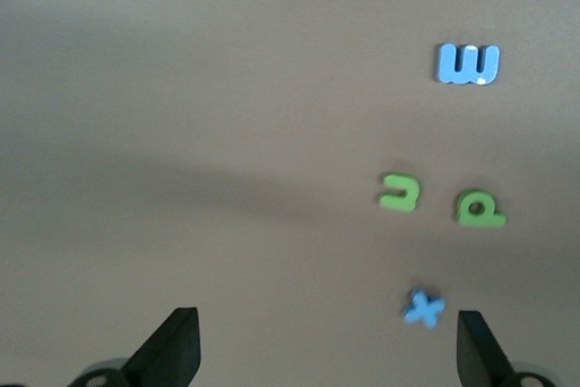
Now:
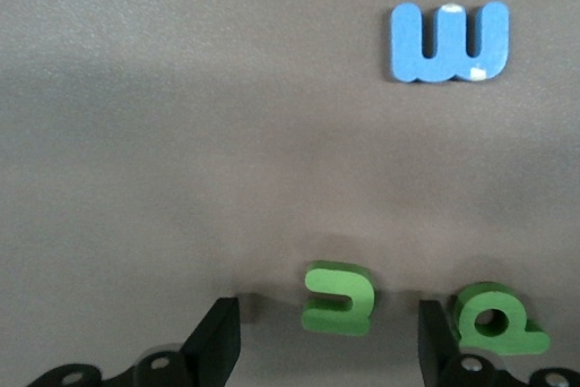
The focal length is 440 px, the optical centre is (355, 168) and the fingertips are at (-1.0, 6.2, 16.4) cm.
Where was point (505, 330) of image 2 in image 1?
[483, 213]
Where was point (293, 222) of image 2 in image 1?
[379, 150]
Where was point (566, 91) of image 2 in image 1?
[525, 91]
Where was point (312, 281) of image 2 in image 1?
[387, 181]
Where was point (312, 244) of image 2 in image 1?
[388, 163]
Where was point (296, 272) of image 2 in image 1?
[379, 176]
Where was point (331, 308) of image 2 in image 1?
[396, 196]
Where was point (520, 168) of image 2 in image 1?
[498, 130]
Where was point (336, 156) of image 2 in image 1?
[403, 118]
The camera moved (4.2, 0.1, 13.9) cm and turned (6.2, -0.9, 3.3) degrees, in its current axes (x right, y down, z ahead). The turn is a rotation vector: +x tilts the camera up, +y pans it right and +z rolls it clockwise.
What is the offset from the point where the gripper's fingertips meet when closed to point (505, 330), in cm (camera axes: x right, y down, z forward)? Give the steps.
In image 1: (483, 213)
Lens distortion: small
Corrected for the turn = (483, 213) rotated by (-6.2, 0.9, -3.3) degrees = (497, 254)
Parallax in y = 254 − 330 = -76 px
Pixels from centre = 254 − 168 = 86 px
Depth = (focal length × move down − pixels from centre × move ahead) / parallax = (440 × 0.1 − 86 × 13.9) / (-76) = (44 − 1195.4) / (-76) = -1151.4 / (-76) = 15.2 cm
Right of the camera = (x − centre x) × depth / focal length = (505 − 355) × 15.2 / 440 = 5.2 cm
Down from the camera = (y − centre y) × depth / focal length = (330 − 168) × 15.2 / 440 = 5.6 cm
From the fingertips = (right, down, depth) − fingertips = (5.2, 5.6, 15.2) − (-1.0, 6.2, 16.4) = (6.2, -0.6, -1.2) cm
Would the fingertips close on that exact spot? no
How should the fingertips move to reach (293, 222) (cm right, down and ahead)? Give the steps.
In image 1: (379, 150)
Lens distortion: small
Corrected for the turn = (379, 150) rotated by (-6.2, 0.9, -3.3) degrees = (386, 196)
Parallax in x = 386 − 293 = 93 px
Pixels from centre = 386 − 355 = 31 px
Depth = (focal length × move right − pixels from centre × move ahead) / parallax = (440 × 4.2 − 31 × 13.9) / 93 = (1848 − 430.9) / 93 = 1417.1 / 93 = 15.2 cm
Right of the camera = (x − centre x) × depth / focal length = (293 − 355) × 15.2 / 440 = -2.1 cm
Down from the camera = (y − centre y) × depth / focal length = (222 − 168) × 15.2 / 440 = 1.9 cm
From the fingertips = (right, down, depth) − fingertips = (-2.1, 1.9, 15.2) − (-1.0, 6.2, 16.4) = (-1.1, -4.3, -1.2) cm
Would the fingertips close on that exact spot? no
